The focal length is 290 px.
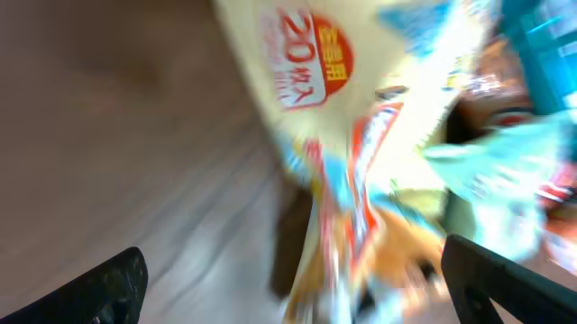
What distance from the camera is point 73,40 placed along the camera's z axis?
0.424 ft

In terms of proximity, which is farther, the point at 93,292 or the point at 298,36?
the point at 298,36

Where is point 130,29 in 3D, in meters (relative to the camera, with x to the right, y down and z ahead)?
(-0.071, -0.060, 0.133)

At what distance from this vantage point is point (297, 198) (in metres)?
0.177

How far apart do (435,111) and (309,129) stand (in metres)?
0.066

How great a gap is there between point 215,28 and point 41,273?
0.519ft

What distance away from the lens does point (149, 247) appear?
0.164 m

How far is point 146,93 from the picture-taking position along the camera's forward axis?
0.142 metres

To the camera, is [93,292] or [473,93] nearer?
[93,292]

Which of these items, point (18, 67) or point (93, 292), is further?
point (18, 67)

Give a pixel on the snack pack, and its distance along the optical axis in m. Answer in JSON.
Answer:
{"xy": [351, 171], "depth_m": 0.152}

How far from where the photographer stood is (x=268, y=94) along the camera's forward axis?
0.503ft

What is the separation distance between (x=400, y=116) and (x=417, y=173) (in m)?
0.040

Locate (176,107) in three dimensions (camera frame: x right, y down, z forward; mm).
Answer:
(-55, -27, 147)

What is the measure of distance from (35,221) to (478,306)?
19.3 cm

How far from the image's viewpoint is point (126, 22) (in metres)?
0.132

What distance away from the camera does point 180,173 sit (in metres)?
0.157

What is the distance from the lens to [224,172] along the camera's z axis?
16.2cm
